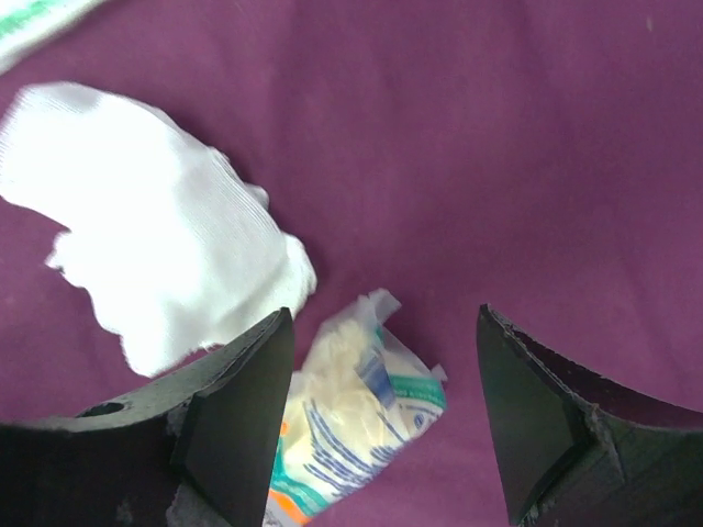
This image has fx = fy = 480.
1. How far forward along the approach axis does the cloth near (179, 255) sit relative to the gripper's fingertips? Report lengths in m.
0.015 metres
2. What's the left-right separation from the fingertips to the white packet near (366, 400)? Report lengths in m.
Left 0.006 metres
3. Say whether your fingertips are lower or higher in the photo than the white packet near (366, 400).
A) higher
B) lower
A
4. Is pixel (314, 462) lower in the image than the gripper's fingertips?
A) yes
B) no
A
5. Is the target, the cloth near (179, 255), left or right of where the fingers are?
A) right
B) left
B
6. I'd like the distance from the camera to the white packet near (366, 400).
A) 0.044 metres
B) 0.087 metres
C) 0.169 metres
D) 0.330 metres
C
